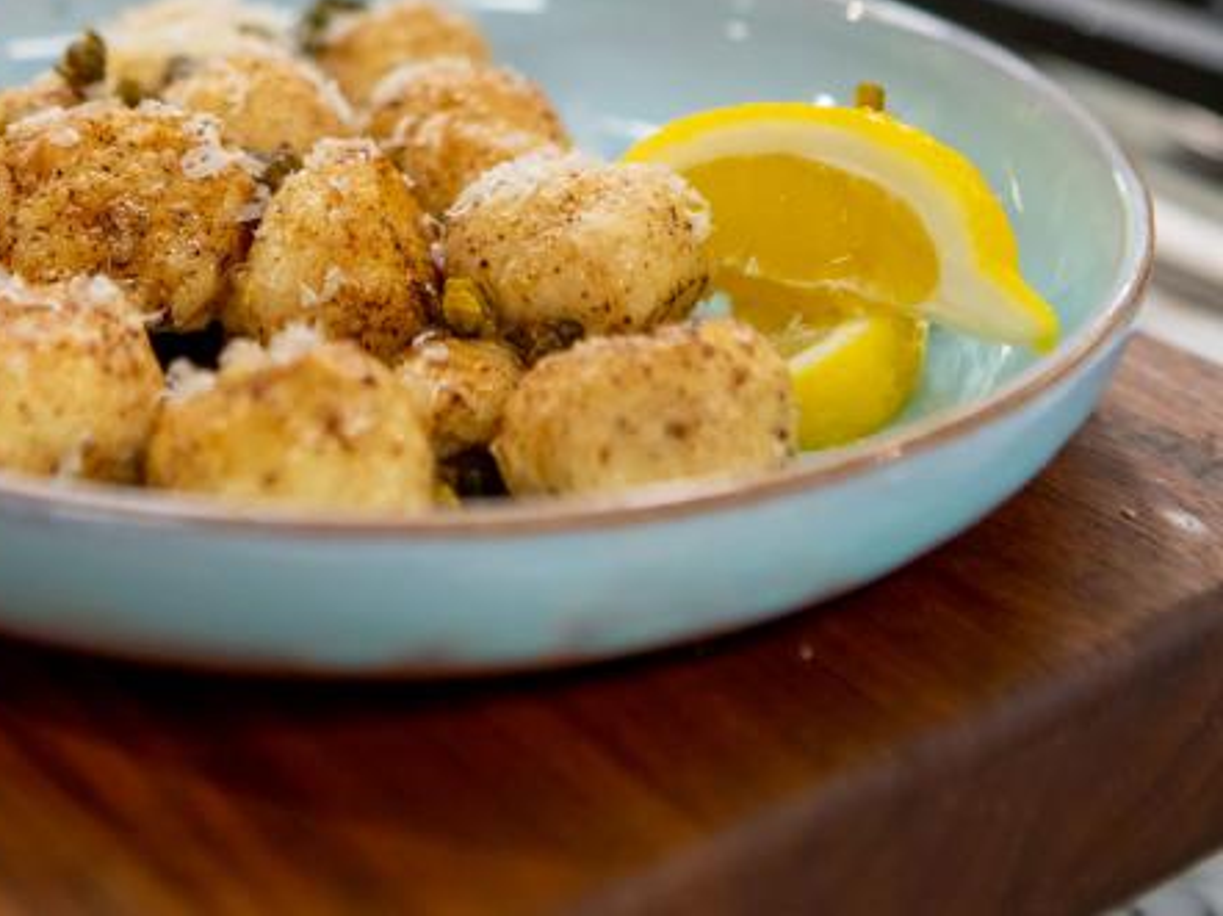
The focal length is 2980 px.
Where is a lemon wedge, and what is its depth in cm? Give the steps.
Position in the image: (853, 214)
Edges: (659, 131), (1058, 325)
Size in the image = sqrt((1058 - 659)**2 + (325 - 131)**2) = 444 px
Real size ~ 7.2 cm
Distance from the camera = focal length * real size / size in the image = 2980 * 7.2 / 444 = 48.3 cm
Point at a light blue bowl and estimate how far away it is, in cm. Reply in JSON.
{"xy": [366, 571], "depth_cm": 38.7}
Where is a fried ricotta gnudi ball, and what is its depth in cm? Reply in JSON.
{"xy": [112, 206], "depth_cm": 47.0}
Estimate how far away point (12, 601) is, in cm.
40.1
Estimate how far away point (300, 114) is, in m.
0.514
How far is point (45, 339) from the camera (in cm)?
42.6
